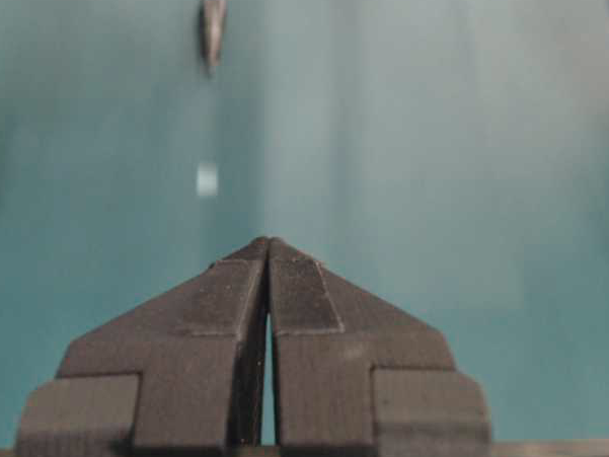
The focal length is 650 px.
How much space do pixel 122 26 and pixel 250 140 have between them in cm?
10.8

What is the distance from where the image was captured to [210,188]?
34.7cm

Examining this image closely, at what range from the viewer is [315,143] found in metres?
0.372

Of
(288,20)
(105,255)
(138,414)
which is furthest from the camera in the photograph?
(288,20)

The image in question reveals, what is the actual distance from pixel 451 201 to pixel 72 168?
0.691ft

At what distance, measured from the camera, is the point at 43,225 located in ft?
1.061

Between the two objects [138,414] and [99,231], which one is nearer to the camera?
[138,414]

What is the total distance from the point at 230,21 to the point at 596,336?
0.918 feet

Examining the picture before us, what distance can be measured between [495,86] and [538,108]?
1.20 inches

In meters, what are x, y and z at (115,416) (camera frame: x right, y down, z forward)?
(-0.021, 0.021, 0.070)

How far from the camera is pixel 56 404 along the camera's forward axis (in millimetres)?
71

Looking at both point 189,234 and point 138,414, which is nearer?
point 138,414

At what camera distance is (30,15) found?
0.373 metres

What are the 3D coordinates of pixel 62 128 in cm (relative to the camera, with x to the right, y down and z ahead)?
(-13.3, -5.5, 34.8)

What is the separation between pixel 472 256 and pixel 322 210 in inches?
3.42

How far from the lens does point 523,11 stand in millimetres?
443

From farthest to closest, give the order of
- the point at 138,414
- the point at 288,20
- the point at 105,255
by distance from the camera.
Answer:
1. the point at 288,20
2. the point at 105,255
3. the point at 138,414

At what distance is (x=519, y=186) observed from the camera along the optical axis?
1.261ft

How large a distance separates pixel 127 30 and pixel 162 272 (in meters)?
0.157

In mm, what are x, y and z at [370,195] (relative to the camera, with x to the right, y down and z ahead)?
(37, -19, 363)

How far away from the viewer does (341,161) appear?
37.0 centimetres

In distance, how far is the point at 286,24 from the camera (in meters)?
0.404
